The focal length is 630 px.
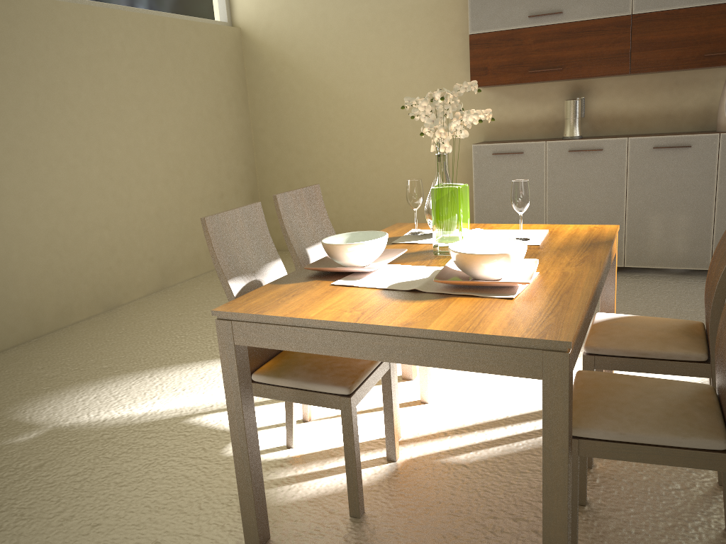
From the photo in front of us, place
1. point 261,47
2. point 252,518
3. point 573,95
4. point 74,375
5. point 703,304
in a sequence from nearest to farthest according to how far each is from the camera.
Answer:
point 252,518 < point 74,375 < point 703,304 < point 573,95 < point 261,47

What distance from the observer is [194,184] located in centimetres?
558

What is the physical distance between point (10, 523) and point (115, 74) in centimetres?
352

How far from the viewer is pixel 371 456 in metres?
2.48

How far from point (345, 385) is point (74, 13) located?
3768 mm

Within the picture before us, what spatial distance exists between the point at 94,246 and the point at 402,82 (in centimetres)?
289

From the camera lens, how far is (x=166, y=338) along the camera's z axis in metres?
4.04

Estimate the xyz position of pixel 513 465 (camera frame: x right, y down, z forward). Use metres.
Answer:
(0.56, 0.72, 2.35)

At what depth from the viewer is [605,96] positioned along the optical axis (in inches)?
191

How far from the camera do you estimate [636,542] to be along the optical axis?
6.23 ft

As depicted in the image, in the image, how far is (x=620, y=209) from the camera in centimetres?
469

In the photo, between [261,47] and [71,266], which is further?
[261,47]

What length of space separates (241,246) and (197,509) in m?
0.94

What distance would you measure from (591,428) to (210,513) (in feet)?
4.35

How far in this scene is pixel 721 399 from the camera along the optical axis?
1718 mm

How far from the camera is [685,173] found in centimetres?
445

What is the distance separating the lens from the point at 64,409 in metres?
3.11

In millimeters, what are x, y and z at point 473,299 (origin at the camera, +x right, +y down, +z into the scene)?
(307, 77, 1739)

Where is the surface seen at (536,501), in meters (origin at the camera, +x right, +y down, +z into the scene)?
(0.59, 0.78, 2.12)

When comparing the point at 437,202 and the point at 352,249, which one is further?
the point at 437,202

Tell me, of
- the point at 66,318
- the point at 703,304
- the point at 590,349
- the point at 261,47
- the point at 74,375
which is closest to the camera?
the point at 590,349

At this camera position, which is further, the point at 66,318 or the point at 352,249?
the point at 66,318

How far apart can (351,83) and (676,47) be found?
2.67 metres
